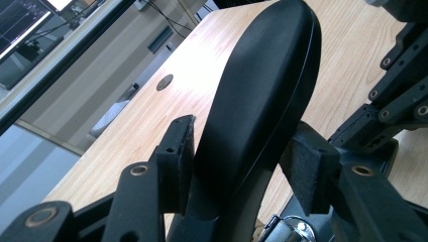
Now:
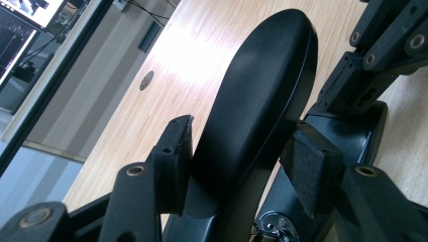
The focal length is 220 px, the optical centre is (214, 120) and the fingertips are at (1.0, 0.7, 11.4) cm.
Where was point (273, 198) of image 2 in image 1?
[293, 205]
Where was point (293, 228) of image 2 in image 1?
[311, 232]
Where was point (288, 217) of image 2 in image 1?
[307, 222]
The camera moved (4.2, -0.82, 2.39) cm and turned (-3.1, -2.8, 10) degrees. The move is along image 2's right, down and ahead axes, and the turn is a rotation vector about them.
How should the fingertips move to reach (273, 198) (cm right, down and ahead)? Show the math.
Same point in image 1: (293, 205)
Lens distortion: small
With the camera's turn undone = (293, 205) rotated by (3.1, 2.8, -10) degrees = (316, 177)
Parallax in x = 316 - 273 = 43 px
Pixels from centre = 316 - 214 = 102 px
Depth = (focal length * move right - pixels from centre * move ahead) / parallax = (220 * 4.2 - 102 * 2.39) / 43 = (924 - 243.78) / 43 = 680.22 / 43 = 15.8 cm
Right of the camera = (x - centre x) * depth / focal length = (273 - 214) * 15.8 / 220 = 4.2 cm
Down from the camera = (y - centre y) * depth / focal length = (198 - 120) * 15.8 / 220 = 5.6 cm
Offset = (right, down, depth) - fingertips = (4.2, 5.6, 15.8) - (1.0, 0.7, 11.4) = (3.2, 4.9, 4.4) cm
Is that point where the fingertips would close? no
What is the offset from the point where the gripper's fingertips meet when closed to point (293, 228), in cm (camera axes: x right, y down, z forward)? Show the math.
Same point in image 1: (311, 232)
Lens distortion: small
With the camera's turn undone = (311, 232) rotated by (3.1, 2.8, -10) degrees = (339, 201)
Parallax in x = 339 - 293 = 46 px
Pixels from centre = 339 - 214 = 125 px
Depth = (focal length * move right - pixels from centre * move ahead) / parallax = (220 * 4.2 - 125 * 2.39) / 46 = (924 - 298.75) / 46 = 625.25 / 46 = 13.6 cm
Right of the camera = (x - centre x) * depth / focal length = (293 - 214) * 13.6 / 220 = 4.9 cm
Down from the camera = (y - centre y) * depth / focal length = (228 - 120) * 13.6 / 220 = 6.7 cm
Offset = (right, down, depth) - fingertips = (4.9, 6.7, 13.6) - (1.0, 0.7, 11.4) = (3.9, 6.0, 2.2) cm
Is that point where the fingertips would close? no
